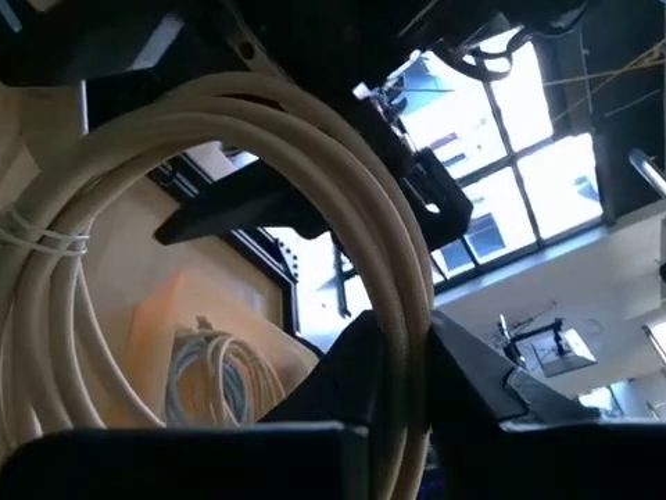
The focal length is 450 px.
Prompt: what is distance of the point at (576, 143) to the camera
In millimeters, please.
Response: About 3962 millimeters

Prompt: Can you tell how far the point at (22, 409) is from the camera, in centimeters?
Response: About 12.1 centimeters

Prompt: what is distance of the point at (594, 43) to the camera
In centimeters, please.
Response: About 338.2 centimeters

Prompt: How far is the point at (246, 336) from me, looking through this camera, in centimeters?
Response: About 55.8 centimeters

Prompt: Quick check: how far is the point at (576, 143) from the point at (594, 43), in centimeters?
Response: About 89.2 centimeters

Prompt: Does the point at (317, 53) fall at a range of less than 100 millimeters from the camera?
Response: No

